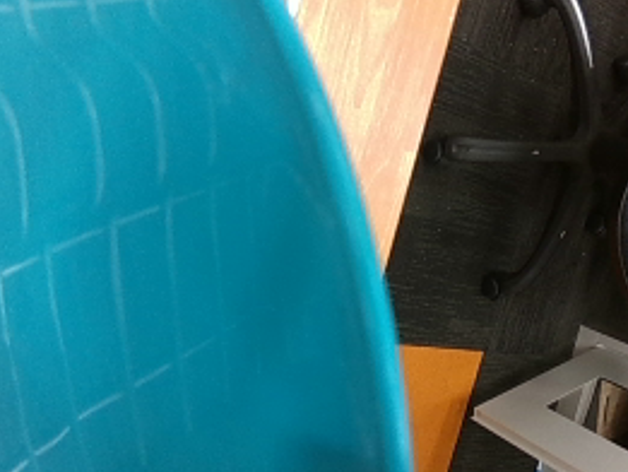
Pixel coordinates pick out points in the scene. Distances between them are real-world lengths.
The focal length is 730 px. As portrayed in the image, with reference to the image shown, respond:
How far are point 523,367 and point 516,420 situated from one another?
9.09 inches

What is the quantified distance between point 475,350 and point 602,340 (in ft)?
1.314

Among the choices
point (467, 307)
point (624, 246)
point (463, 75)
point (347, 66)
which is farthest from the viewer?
point (467, 307)

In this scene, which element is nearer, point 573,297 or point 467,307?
point 467,307

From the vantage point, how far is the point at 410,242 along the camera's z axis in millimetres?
1430

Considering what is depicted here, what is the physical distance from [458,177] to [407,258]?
0.634ft

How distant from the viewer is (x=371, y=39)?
0.368m

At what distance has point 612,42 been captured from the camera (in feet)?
5.314

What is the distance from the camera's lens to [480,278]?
1569 mm

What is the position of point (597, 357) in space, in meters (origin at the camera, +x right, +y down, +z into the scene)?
(0.689, 0.295, 1.774)

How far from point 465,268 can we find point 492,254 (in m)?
0.079

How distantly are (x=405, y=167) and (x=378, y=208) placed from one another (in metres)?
0.027

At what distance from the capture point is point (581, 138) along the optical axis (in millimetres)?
1404

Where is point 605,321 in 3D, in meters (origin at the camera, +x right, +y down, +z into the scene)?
(0.747, 0.219, 1.875)

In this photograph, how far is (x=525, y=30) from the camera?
145.3 centimetres

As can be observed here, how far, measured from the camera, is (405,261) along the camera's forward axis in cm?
143.5

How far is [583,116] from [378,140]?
1137 mm

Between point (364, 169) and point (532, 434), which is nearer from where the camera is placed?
point (364, 169)

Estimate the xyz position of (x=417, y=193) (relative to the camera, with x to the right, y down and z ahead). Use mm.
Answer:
(199, -81, 1408)

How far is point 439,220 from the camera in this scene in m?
1.456

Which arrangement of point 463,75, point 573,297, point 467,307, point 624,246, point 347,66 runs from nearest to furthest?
1. point 347,66
2. point 624,246
3. point 463,75
4. point 467,307
5. point 573,297

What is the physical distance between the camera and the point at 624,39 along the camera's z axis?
5.394 feet
